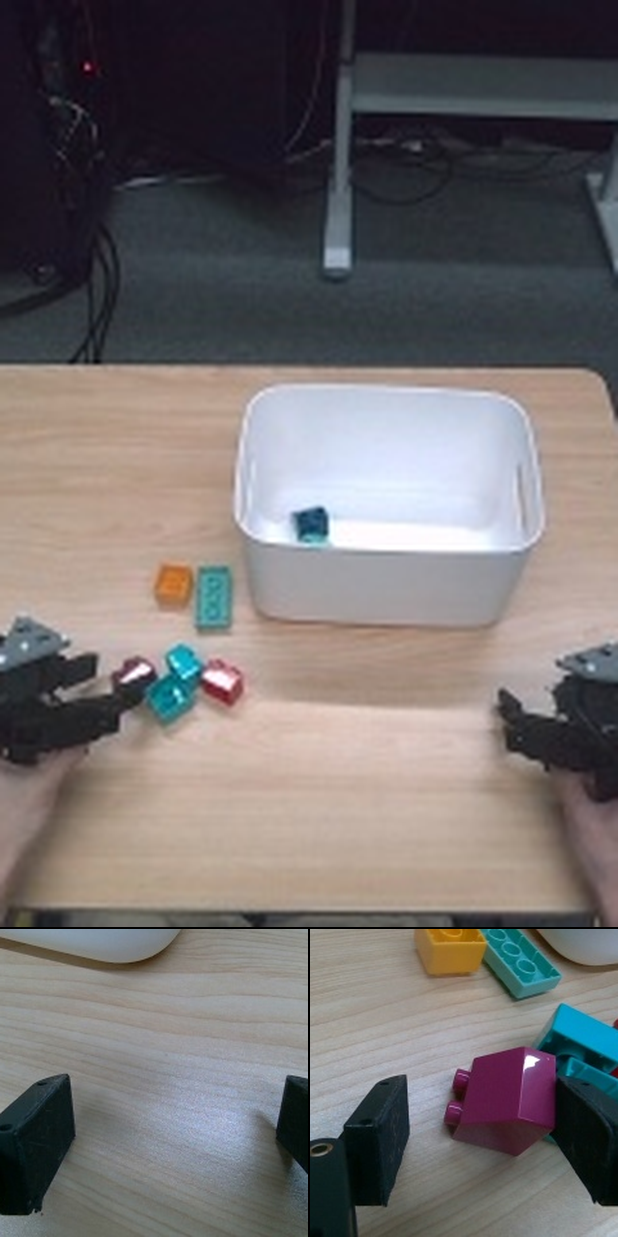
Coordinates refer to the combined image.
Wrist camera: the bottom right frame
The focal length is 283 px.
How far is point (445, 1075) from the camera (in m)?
0.131
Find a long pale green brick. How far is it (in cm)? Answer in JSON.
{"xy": [518, 960], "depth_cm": 16.8}
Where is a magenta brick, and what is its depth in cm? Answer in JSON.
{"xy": [506, 1099], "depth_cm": 8.6}
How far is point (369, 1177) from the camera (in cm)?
7.0
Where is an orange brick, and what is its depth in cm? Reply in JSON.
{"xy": [449, 947], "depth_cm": 14.6}
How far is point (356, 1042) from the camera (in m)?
0.130
